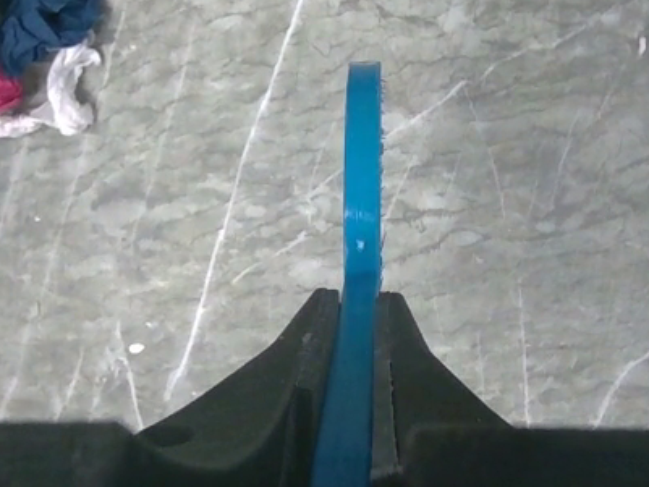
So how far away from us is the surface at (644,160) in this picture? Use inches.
The depth is 12.8 in.
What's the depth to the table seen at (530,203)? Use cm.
33.5 cm, roughly.
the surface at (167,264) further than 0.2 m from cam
Yes.
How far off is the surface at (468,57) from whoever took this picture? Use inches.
12.5 in from the camera.
